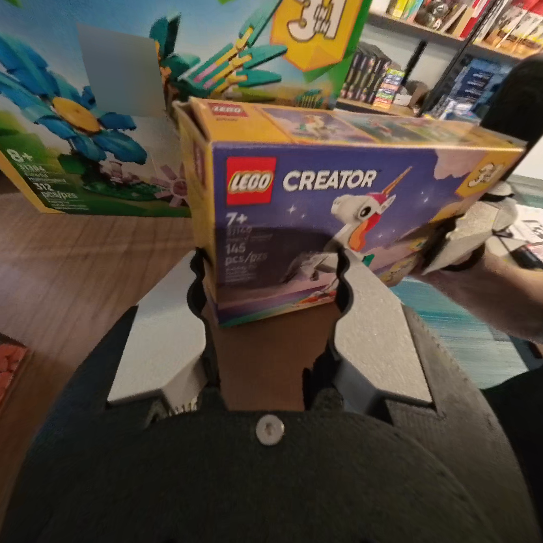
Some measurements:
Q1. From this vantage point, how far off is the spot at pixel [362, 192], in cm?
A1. Somewhere near 11.1cm.

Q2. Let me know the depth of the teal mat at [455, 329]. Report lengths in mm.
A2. I'd estimate 1717mm.

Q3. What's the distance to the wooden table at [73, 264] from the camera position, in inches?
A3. Roughly 8.0in.

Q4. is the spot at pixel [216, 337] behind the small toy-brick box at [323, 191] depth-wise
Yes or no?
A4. yes

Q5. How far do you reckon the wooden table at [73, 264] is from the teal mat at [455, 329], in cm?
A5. Around 222.1cm, point to point.

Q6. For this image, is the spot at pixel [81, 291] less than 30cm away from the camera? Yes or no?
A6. yes

